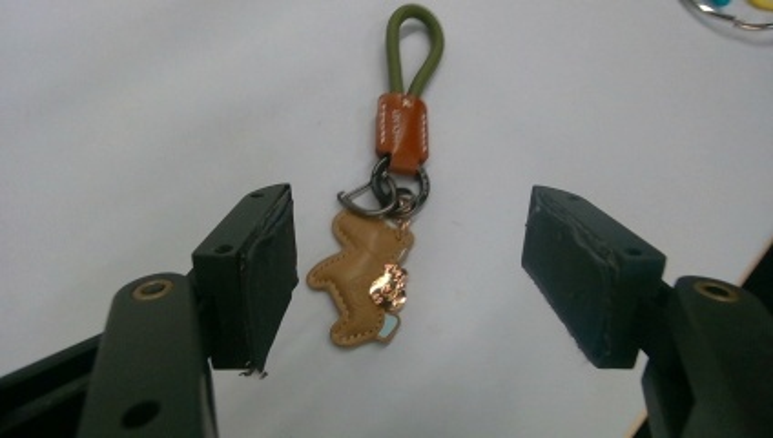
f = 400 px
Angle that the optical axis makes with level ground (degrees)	66 degrees
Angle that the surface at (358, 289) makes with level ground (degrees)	2 degrees
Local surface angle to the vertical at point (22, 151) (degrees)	90 degrees
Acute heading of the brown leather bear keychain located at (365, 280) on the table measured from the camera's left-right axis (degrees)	77 degrees
